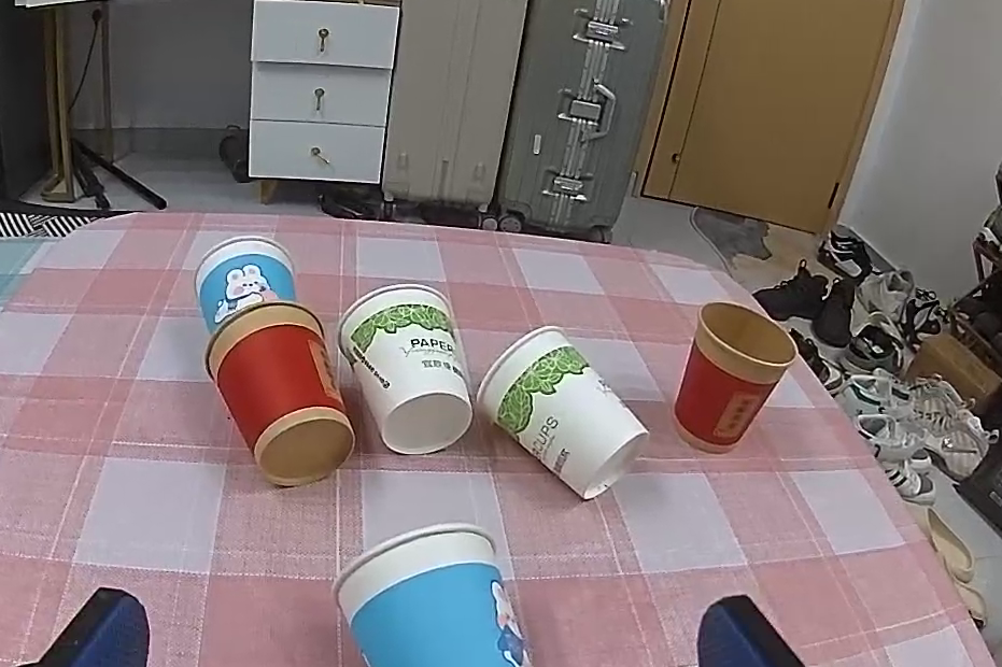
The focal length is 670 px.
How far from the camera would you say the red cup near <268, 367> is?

350 millimetres, roughly.

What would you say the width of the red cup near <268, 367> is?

Somewhere near 60 millimetres.

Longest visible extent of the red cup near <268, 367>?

Roughly 104 millimetres at its longest.

